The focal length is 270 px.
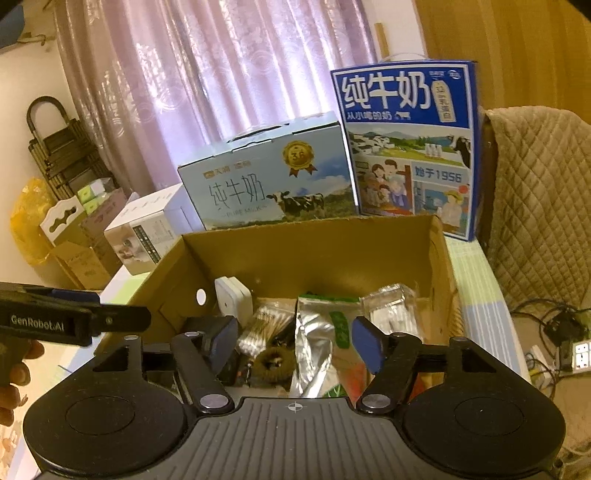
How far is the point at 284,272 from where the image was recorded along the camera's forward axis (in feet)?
1.197

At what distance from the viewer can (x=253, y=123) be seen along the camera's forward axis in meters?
1.268

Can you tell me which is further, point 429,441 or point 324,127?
point 324,127

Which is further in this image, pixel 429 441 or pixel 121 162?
pixel 121 162

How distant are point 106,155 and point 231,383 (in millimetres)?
1943

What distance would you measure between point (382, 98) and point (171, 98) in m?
1.333

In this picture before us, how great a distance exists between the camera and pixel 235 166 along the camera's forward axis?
16.16 inches

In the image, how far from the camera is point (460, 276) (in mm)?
341

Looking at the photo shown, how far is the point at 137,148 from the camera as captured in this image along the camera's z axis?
4.680 ft

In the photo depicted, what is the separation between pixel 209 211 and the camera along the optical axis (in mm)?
464

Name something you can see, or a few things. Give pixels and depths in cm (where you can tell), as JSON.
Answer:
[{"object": "quilted chair", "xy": [536, 207]}, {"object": "open cardboard box", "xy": [310, 251], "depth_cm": 32.9}, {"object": "brown scrunchie", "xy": [272, 364], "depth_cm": 29.2}]

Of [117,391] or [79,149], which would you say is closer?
[117,391]

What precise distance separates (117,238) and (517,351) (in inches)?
28.12

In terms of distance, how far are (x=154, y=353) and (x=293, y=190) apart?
1.248ft

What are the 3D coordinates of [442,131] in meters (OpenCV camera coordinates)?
(0.200, -0.169, 0.310)

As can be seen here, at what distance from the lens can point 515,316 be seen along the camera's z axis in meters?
0.542

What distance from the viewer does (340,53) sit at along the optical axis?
3.113 feet

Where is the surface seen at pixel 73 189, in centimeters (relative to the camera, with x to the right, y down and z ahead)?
(-144.5, -42.7, 133.3)
